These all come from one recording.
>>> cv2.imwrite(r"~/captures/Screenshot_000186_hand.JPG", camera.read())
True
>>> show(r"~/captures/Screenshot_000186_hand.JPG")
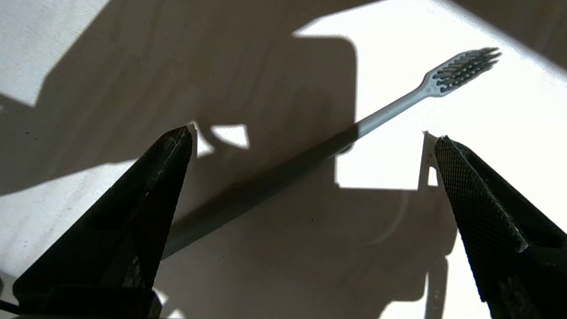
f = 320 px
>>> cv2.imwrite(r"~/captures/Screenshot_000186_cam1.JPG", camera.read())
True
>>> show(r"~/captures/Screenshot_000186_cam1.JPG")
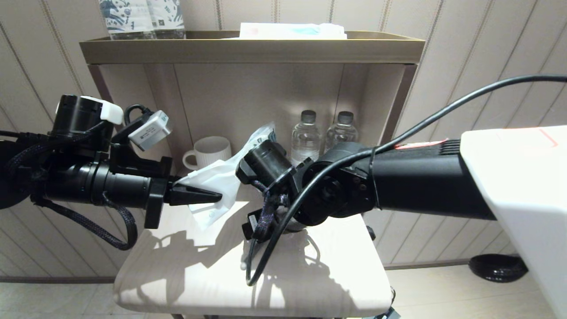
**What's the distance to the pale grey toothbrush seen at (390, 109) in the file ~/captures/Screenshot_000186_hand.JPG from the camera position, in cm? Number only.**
12.9

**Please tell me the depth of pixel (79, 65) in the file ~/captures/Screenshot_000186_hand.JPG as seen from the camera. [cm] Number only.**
13.0

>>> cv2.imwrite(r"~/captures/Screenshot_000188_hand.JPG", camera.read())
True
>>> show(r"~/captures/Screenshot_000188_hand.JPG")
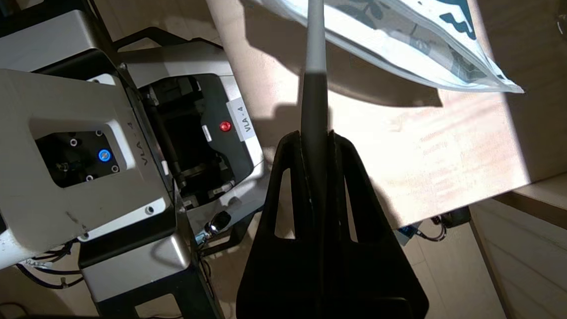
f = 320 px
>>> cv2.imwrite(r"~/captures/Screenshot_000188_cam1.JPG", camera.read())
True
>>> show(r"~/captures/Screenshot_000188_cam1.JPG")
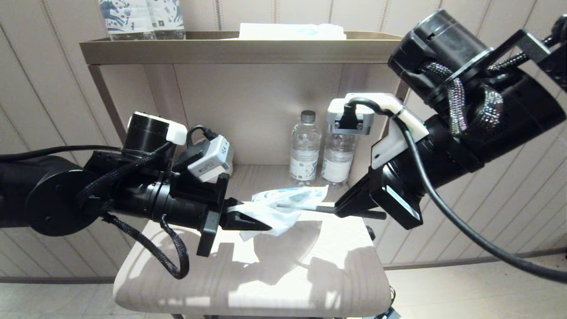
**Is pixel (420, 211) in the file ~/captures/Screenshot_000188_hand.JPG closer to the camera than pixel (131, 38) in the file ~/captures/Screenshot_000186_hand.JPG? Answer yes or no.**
no

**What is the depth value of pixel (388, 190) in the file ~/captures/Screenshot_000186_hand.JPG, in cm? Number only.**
13.7

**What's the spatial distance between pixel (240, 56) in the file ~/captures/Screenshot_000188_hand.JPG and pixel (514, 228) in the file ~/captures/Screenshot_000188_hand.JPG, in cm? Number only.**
88.7

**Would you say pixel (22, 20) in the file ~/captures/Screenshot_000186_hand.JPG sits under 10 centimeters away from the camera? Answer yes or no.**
no

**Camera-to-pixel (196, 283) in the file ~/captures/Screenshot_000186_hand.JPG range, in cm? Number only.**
14.7

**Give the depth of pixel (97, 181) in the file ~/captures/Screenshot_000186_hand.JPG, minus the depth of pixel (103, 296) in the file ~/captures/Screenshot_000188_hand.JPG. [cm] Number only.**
-32.0

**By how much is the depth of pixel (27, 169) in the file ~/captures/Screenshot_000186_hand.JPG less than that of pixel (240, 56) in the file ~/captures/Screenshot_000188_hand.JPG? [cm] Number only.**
14.7

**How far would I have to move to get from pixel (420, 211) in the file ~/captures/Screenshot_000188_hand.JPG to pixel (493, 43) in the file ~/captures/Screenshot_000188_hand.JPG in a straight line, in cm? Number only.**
15.6

